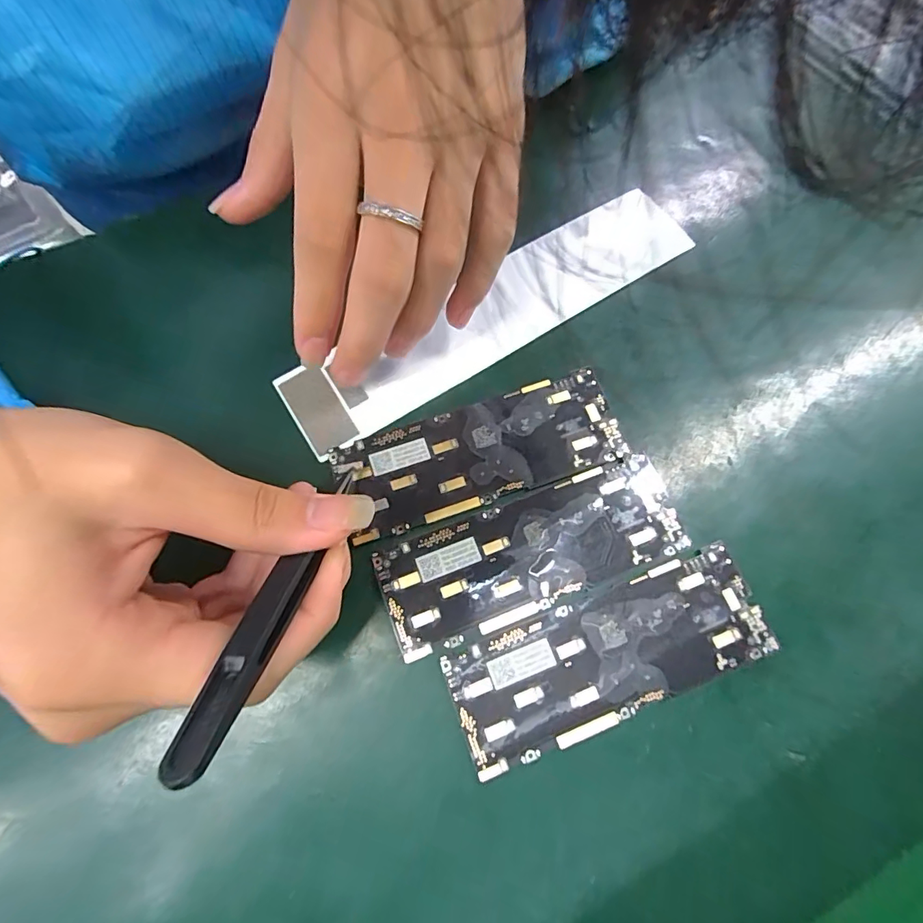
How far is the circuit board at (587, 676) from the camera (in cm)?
18.1
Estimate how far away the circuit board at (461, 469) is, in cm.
20.4
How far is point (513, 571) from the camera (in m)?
0.189
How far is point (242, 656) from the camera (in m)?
0.134
